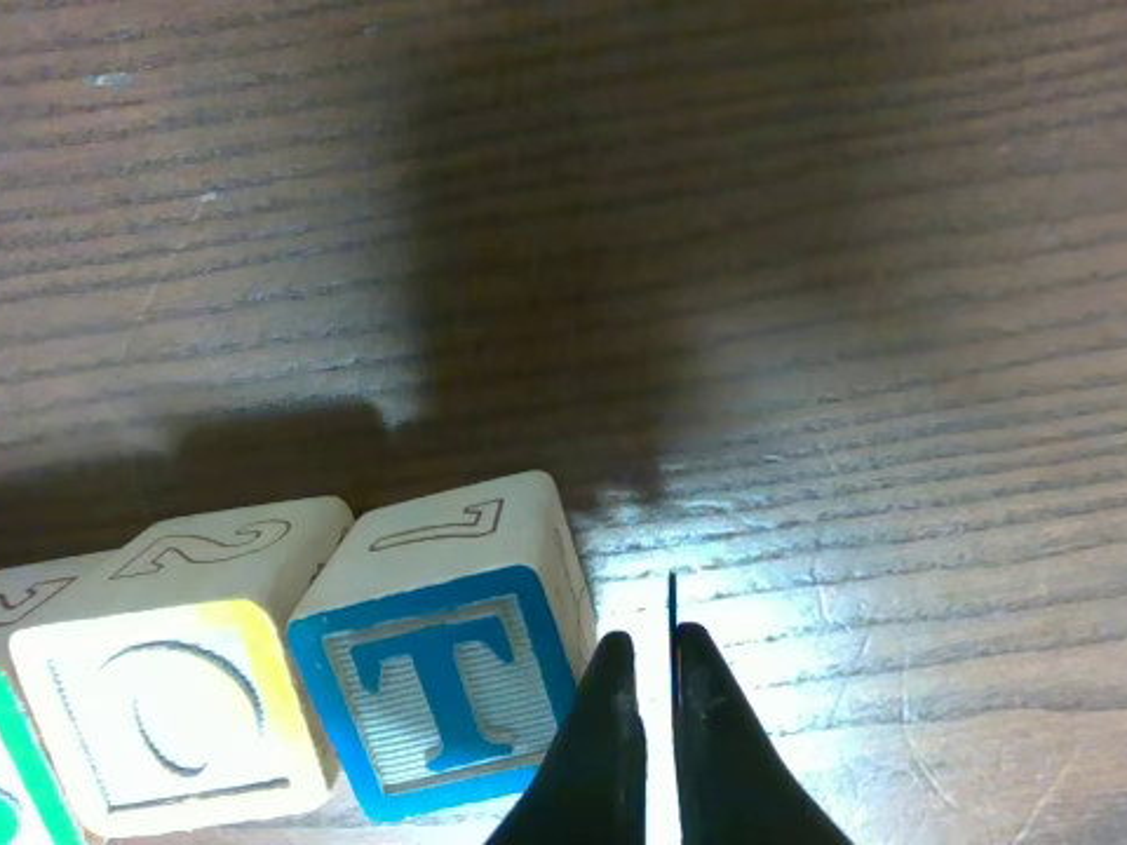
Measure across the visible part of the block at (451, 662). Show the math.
Physical span ≈ 3.9 cm
Endpoints: (410, 504), (486, 797)
Span in pixels = √((486 - 410)² + (797 - 504)²) = 303 px
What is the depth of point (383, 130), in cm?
9.9
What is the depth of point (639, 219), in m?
0.104
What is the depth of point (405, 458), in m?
0.112
